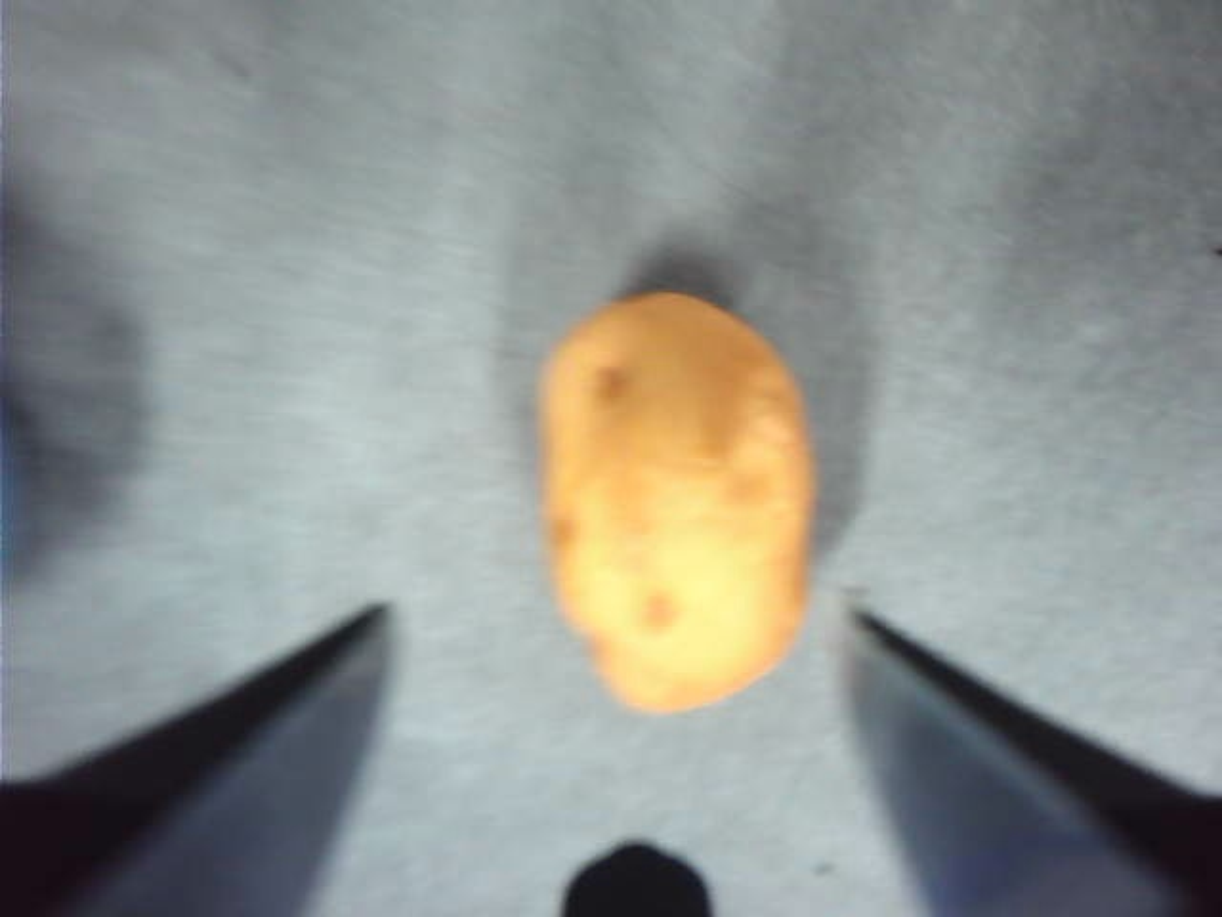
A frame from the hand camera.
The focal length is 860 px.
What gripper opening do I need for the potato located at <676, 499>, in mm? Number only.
60
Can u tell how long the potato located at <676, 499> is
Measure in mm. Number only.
93
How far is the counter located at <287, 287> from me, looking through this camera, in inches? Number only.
9.4
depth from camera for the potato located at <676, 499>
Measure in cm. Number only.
16.9
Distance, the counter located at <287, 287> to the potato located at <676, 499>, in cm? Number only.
13.7
